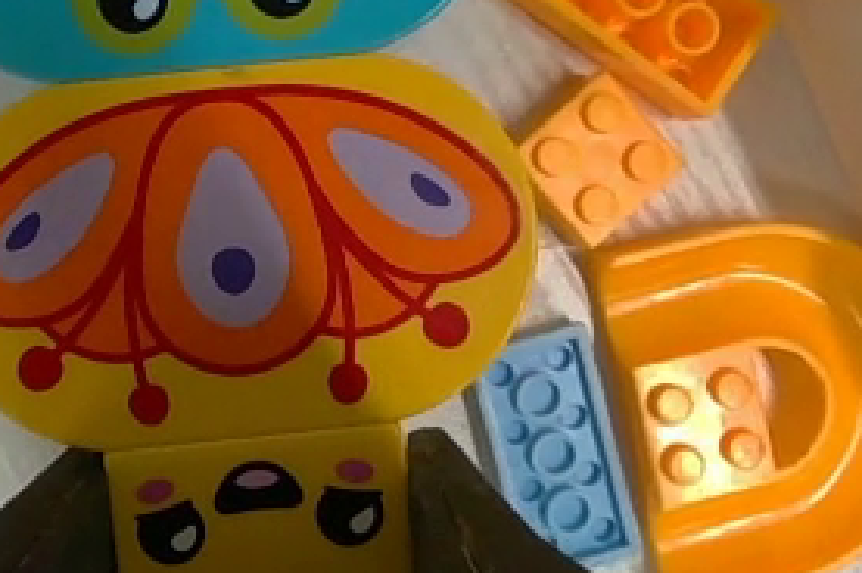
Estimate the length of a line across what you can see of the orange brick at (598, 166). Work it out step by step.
Actual size: about 1.6 cm
Opposite edges: (552, 114), (637, 210)
Size in the image = sqrt((637 - 552)^2 + (210 - 114)^2) = 128 px
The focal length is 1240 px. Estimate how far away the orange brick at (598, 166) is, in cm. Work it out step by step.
Depth = focal length * actual size / size in the image = 1240 * 1.6 / 128 = 15.5 cm
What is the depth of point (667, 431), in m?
0.155
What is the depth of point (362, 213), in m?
0.125
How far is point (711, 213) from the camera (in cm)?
16.0
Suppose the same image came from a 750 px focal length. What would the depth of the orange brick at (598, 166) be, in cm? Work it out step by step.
Depth = focal length * actual size / size in the image = 750 * 1.6 / 128 = 9.4 cm
